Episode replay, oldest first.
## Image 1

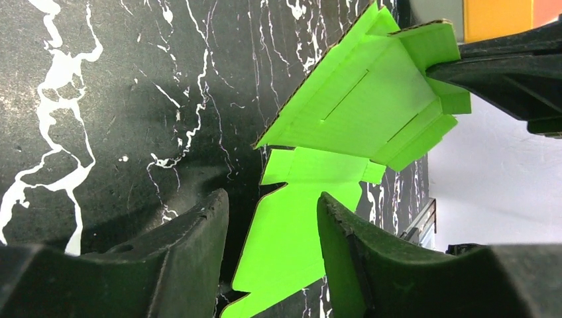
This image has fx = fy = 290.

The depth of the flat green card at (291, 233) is 204 millimeters.
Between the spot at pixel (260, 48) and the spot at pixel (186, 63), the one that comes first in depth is the spot at pixel (186, 63).
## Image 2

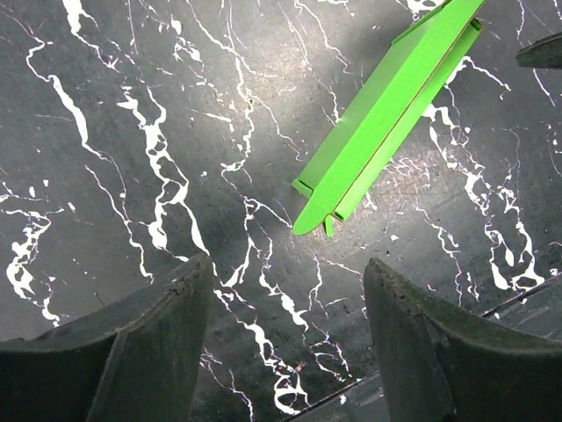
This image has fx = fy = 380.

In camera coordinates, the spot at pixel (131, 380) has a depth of 74 millimeters.
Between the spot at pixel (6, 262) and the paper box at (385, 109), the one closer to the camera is the paper box at (385, 109).
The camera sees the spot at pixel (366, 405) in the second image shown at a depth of 317 millimeters.
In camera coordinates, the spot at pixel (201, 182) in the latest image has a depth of 279 millimeters.
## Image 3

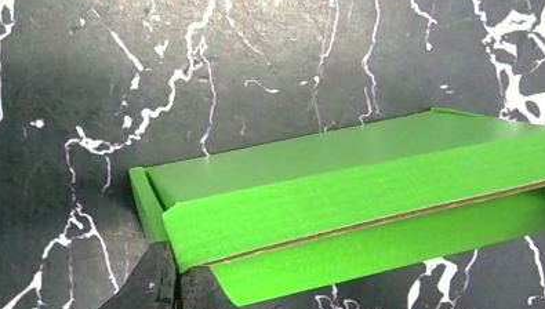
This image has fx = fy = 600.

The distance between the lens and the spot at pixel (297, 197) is 146 millimeters.
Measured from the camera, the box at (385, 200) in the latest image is 150 millimeters away.
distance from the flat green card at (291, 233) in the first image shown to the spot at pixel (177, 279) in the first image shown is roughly 142 millimeters
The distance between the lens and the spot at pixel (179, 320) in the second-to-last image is 102 millimeters.
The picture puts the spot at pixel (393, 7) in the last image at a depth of 242 millimeters.
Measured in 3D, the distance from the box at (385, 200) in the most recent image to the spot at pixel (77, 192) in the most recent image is 120 millimeters.
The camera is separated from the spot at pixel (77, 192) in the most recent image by 216 millimeters.
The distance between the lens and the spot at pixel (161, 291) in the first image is 60 millimeters.
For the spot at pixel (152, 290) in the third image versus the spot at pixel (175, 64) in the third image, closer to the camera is the spot at pixel (152, 290) in the third image.
